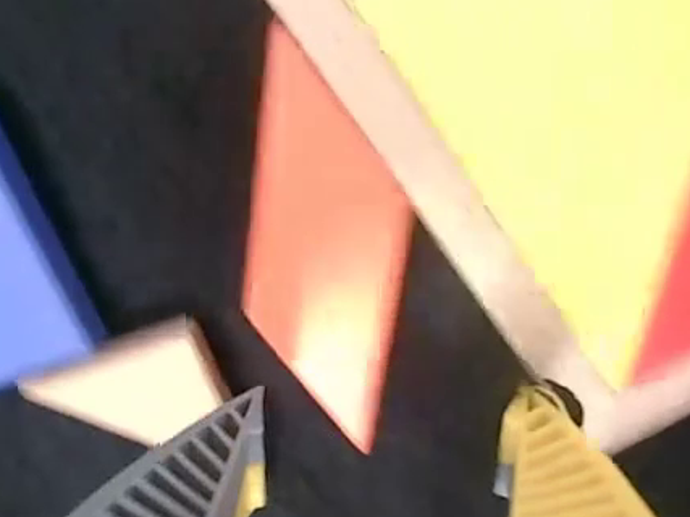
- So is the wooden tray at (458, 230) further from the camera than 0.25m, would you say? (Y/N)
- N
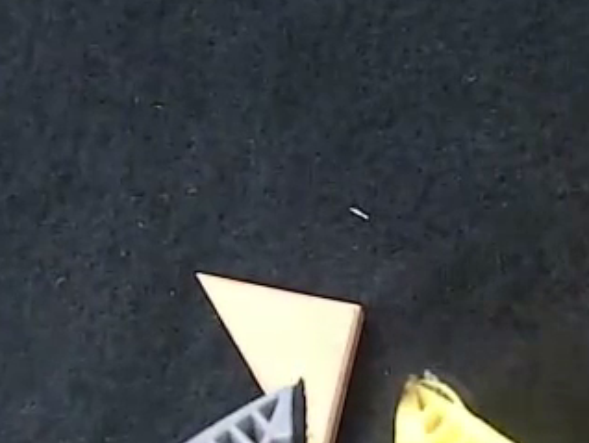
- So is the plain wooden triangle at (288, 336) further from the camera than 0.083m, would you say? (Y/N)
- Y
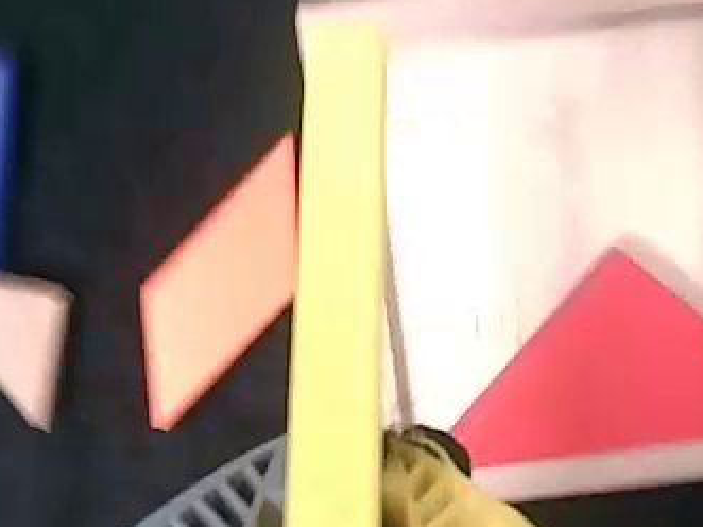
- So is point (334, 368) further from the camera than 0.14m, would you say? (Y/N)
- N
